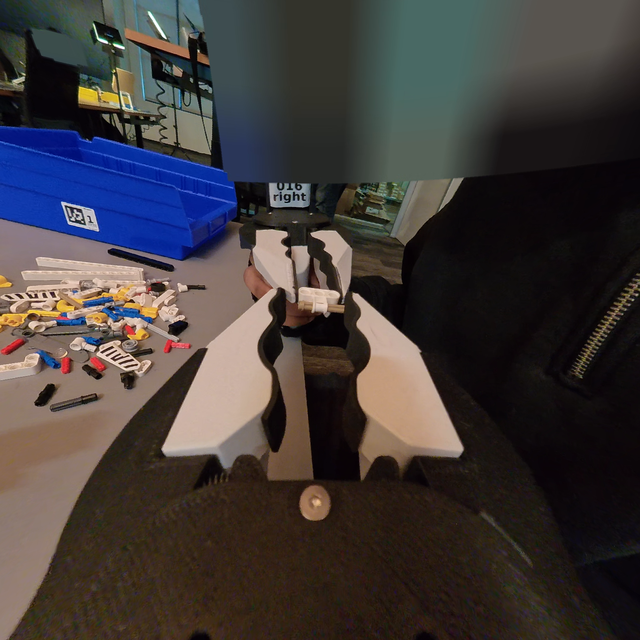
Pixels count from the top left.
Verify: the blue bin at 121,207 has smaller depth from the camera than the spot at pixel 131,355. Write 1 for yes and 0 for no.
0

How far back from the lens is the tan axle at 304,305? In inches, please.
5.7 in.

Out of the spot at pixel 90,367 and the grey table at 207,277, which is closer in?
The spot at pixel 90,367.

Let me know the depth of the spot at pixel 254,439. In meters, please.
0.067 m.

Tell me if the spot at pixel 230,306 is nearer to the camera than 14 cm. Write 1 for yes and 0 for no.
0

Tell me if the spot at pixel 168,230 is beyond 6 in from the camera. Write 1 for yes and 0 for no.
1

